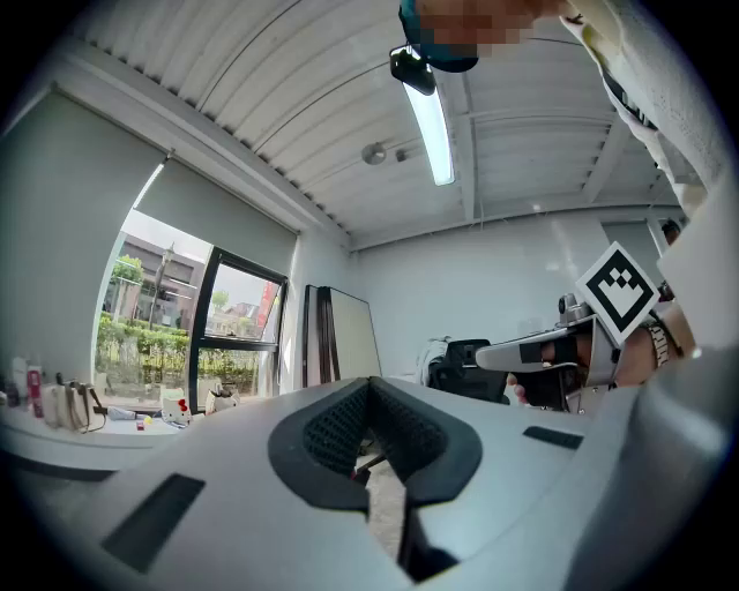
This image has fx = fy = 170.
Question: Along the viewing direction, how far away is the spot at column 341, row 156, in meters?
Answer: Depth: 1.596 m.

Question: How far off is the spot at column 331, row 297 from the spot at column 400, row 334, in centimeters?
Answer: The distance is about 117.5 cm.

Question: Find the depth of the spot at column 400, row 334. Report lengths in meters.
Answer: I'd say 2.555 m.

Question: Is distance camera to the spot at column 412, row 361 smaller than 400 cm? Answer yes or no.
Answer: yes

